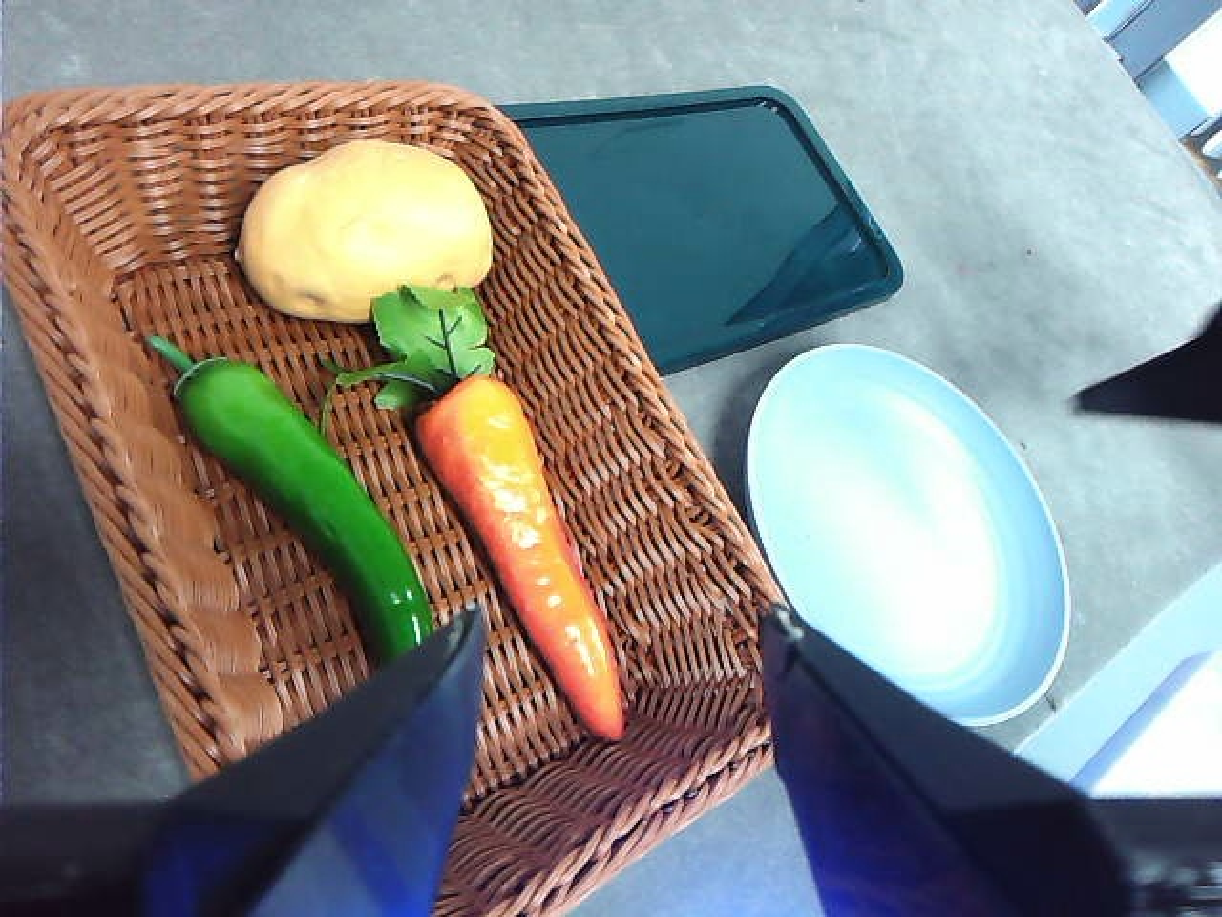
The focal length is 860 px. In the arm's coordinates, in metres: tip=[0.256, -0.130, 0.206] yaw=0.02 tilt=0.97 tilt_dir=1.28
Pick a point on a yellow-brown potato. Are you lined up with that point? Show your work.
Yellow-brown potato: pixel (365, 230)
Going straight down, the gripper lands at: (382, 826)
Error right in the picture ≈ -0.045 m
Error up in the picture ≈ 0.180 m
Picture right, in the arm's axes = (cos(yaw), sin(yaw)) = (cos(0.02), sin(0.02)) = (1.000, 0.020)
Picture up, in the arm's axes = (-sin(yaw), cos(yaw)) = (-0.020, 1.000)
Move = error right · picture right + error up · picture up = -0.045 · (1.000, 0.020) + 0.180 · (-0.020, 1.000) = (-0.049, 0.179) m
Goal = tip + move = (0.256, -0.130) + (-0.049, 0.179) = (0.207, 0.049) m
Length of the move = √((-0.049)² + 0.179²) = 0.186 m
Lined up (within 0.02 m)? 0.186 ≥ 0.02, so no
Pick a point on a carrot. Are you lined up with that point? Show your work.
Carrot: pixel (518, 545)
Going straight down, the gripper lands at: (382, 826)
Error right in the picture ≈ 0.027 m
Error up in the picture ≈ 0.087 m
Picture right, in the arm's axes = (cos(yaw), sin(yaw)) = (cos(0.02), sin(0.02)) = (1.000, 0.020)
Picture up, in the arm's axes = (-sin(yaw), cos(yaw)) = (-0.020, 1.000)
Move = error right · picture right + error up · picture up = 0.027 · (1.000, 0.020) + 0.087 · (-0.020, 1.000) = (0.025, 0.088) m
Goal = tip + move = (0.256, -0.130) + (0.025, 0.088) = (0.281, -0.042) m
Length of the move = √(0.025² + 0.088²) = 0.091 m
Lined up (within 0.02 m)? 0.091 ≥ 0.02, so no
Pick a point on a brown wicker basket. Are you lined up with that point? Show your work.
Brown wicker basket: pixel (650, 480)
Going straight down, the gripper lands at: (382, 826)
Error right in the picture ≈ 0.075 m
Error up in the picture ≈ 0.122 m
Picture right, in the arm's axes = (cos(yaw), sin(yaw)) = (cos(0.02), sin(0.02)) = (1.000, 0.020)
Picture up, in the arm's axes = (-sin(yaw), cos(yaw)) = (-0.020, 1.000)
Move = error right · picture right + error up · picture up = 0.075 · (1.000, 0.020) + 0.122 · (-0.020, 1.000) = (0.073, 0.123) m
Goal = tip + move = (0.256, -0.130) + (0.073, 0.123) = (0.329, -0.007) m
Length of the move = √(0.073² + 0.123²) = 0.143 m
Lined up (within 0.02 m)? 0.143 ≥ 0.02, so no
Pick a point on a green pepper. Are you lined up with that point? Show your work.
Green pepper: pixel (308, 488)
Going straight down, the gripper lands at: (382, 826)
Error right in the picture ≈ -0.046 m
Error up in the picture ≈ 0.093 m
Picture right, in the arm's axes = (cos(yaw), sin(yaw)) = (cos(0.02), sin(0.02)) = (1.000, 0.020)
Picture up, in the arm's axes = (-sin(yaw), cos(yaw)) = (-0.020, 1.000)
Move = error right · picture right + error up · picture up = -0.046 · (1.000, 0.020) + 0.093 · (-0.020, 1.000) = (-0.048, 0.092) m
Goal = tip + move = (0.256, -0.130) + (-0.048, 0.092) = (0.208, -0.038) m
Length of the move = √((-0.048)² + 0.092²) = 0.104 m
Lined up (within 0.02 m)? 0.104 ≥ 0.02, so no
